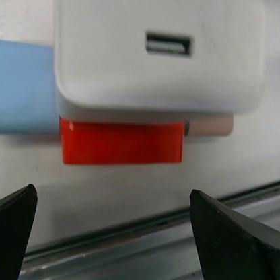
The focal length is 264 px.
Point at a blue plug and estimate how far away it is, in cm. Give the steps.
Position in the image: (4, 83)
Endpoints: (6, 133), (7, 41)
Apparent size = sqrt((7 - 6)^2 + (133 - 41)^2) = 92 px
Actual size ≈ 4.1 cm
Distance = focal length * actual size / apparent size = 264 * 4.1 / 92 = 11.8 cm
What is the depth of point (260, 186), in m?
0.21
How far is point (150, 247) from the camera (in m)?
0.19
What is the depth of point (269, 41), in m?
0.20
